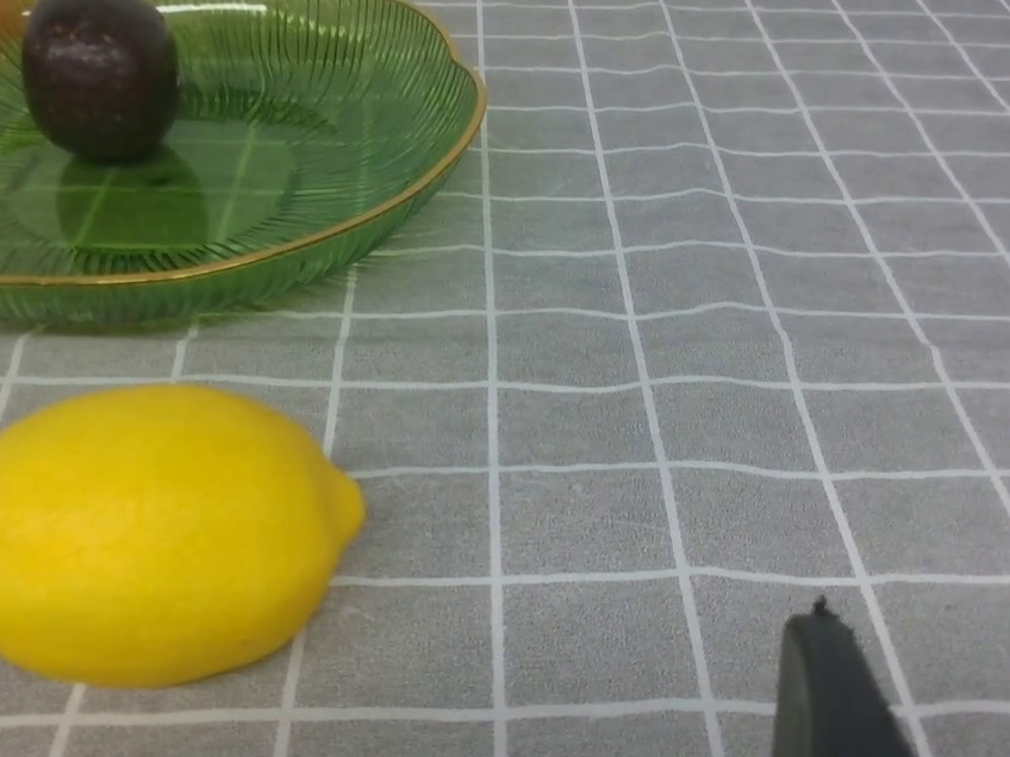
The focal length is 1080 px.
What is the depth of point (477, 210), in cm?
40.6
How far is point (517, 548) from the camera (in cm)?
28.0
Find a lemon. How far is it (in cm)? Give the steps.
Location: (143, 525)
Endpoints: (142, 386), (142, 687)
Span in the image = 687 - 386 = 301 px
Real span ≈ 6.4 cm
Depth = focal length * real span / span in the image = 1080 * 6.4 / 301 = 23.0 cm
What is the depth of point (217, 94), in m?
0.459
